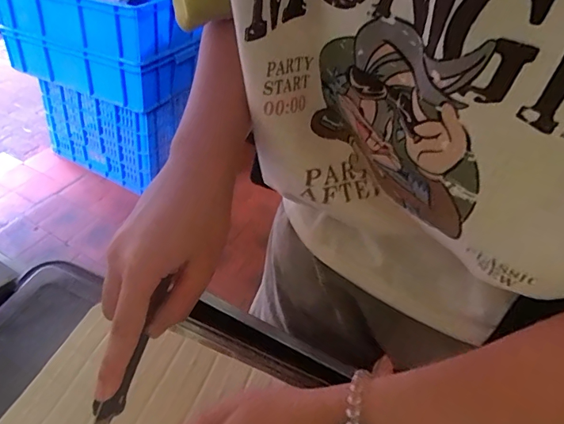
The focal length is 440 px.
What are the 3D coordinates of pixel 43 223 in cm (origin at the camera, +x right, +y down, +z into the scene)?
(-85.4, 4.3, 148.3)

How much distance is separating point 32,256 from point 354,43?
1447 millimetres

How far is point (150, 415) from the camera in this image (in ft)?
1.13

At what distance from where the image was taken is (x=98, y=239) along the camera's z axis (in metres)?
1.49

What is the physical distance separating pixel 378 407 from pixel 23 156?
242.0 cm

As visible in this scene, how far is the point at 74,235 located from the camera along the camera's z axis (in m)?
1.48

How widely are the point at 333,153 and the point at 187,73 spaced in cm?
130.9

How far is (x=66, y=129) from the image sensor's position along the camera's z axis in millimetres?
1746

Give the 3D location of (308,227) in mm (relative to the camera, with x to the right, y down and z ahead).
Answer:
(24, 13, 456)

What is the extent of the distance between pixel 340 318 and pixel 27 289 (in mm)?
334

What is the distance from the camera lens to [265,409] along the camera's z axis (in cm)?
32.2

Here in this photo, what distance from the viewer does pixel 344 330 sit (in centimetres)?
51.6

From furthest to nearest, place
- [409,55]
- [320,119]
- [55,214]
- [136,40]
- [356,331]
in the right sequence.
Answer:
[55,214] → [136,40] → [356,331] → [320,119] → [409,55]

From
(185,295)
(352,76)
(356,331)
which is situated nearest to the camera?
(352,76)

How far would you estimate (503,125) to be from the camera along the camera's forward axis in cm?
20.0

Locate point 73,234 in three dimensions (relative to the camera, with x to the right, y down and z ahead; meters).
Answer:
(-0.739, 0.083, 1.484)

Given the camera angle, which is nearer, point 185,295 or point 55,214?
point 185,295

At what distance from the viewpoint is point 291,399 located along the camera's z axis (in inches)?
12.81

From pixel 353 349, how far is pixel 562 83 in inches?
15.64

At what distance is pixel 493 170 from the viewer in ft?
0.72

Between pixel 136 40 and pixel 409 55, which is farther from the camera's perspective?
pixel 136 40

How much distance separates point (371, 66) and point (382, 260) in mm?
246

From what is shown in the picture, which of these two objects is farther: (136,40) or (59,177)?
(59,177)
